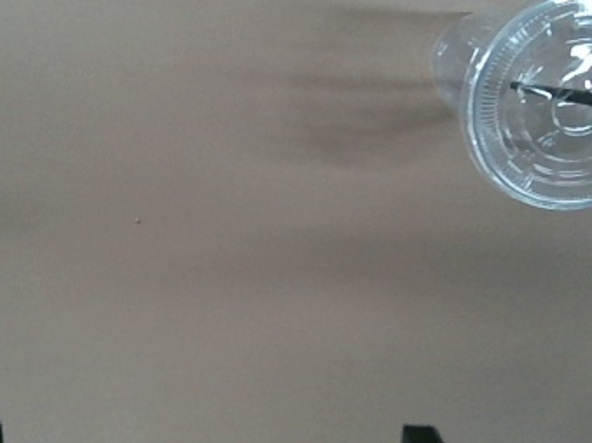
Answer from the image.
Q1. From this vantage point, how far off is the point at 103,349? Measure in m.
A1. 0.484 meters

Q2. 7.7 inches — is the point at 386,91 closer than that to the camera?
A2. No

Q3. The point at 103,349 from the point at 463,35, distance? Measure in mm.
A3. 326 millimeters

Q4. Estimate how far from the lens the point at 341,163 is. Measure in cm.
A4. 44.8 centimeters

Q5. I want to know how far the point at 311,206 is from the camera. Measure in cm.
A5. 45.7 centimeters

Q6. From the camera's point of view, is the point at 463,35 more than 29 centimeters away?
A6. Yes

